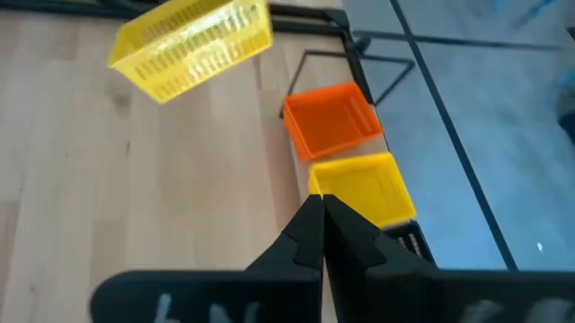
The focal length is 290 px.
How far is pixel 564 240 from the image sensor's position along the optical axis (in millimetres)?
1752

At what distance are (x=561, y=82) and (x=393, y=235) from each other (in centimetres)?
302.1

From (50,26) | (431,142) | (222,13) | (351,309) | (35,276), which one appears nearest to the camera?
(351,309)

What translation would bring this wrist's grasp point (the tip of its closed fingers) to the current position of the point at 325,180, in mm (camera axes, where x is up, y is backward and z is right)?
(-15, -394, 56)

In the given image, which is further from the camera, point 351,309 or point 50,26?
point 50,26

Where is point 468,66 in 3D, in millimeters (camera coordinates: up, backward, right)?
(726, -2199, 1389)

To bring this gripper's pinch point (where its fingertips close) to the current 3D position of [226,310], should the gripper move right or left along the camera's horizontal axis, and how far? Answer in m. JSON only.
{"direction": "left", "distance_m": 0.018}

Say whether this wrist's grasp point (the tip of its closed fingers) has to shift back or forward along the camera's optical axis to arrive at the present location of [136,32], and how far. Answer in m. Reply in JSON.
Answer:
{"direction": "forward", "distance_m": 0.200}

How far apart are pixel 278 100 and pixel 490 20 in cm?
294.1

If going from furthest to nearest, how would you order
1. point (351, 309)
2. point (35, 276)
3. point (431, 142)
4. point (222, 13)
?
point (431, 142) → point (35, 276) → point (222, 13) → point (351, 309)

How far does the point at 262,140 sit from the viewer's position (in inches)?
22.47

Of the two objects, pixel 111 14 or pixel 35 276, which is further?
pixel 111 14

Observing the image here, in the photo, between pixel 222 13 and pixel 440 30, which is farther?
pixel 440 30

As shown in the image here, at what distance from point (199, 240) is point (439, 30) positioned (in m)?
2.58

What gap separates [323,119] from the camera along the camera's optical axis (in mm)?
559

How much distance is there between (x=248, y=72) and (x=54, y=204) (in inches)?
16.57

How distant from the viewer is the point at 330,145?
1.782ft

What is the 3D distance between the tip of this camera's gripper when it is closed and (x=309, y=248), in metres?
0.04

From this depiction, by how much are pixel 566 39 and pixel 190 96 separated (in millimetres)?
3809

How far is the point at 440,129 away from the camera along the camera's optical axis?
1848 millimetres

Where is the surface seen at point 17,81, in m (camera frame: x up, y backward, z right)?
(0.138, -0.493, -0.464)

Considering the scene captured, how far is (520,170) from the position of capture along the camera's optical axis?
74.68 inches

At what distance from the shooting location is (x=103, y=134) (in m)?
0.49

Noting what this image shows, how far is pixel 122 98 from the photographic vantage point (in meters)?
0.53

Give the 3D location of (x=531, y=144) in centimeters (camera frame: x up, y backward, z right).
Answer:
(12.3, -202.6, 172.8)

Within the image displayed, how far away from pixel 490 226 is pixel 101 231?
75.26 inches

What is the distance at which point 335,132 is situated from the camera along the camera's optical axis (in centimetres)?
55.5
